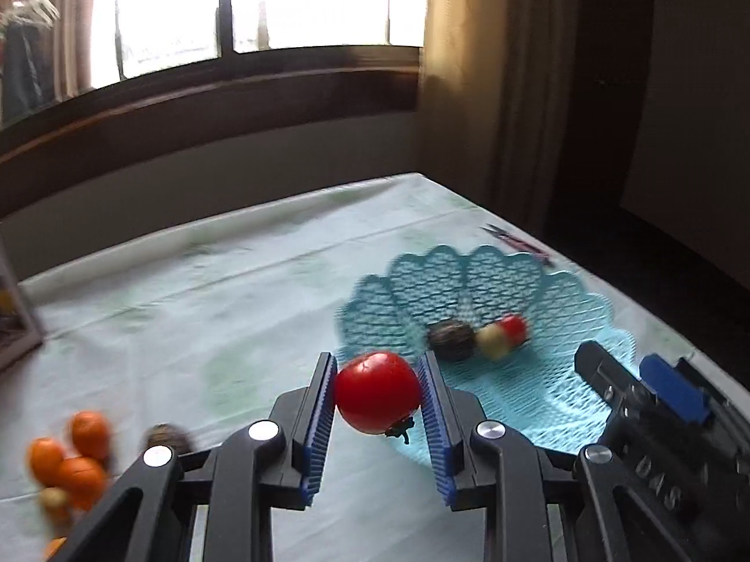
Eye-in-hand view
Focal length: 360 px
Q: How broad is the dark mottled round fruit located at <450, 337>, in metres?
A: 0.038
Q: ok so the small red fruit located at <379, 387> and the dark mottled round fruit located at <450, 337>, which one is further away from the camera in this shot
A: dark mottled round fruit
